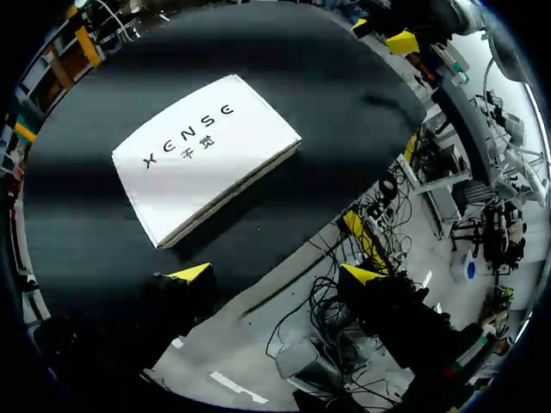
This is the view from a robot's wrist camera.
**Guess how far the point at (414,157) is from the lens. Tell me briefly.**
From where the picture was taken, the point at (414,157) is about 129.6 centimetres away.

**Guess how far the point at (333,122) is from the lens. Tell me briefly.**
From where the picture was taken, the point at (333,122) is about 26.3 centimetres away.

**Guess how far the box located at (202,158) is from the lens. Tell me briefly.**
From where the picture was taken, the box located at (202,158) is about 17.2 centimetres away.

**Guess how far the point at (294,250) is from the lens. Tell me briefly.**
From where the picture was taken, the point at (294,250) is about 21.7 centimetres away.

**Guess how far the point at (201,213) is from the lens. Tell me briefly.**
From where the picture was taken, the point at (201,213) is about 16.9 centimetres away.

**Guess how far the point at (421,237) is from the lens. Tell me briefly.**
From where the picture was taken, the point at (421,237) is about 122.4 centimetres away.

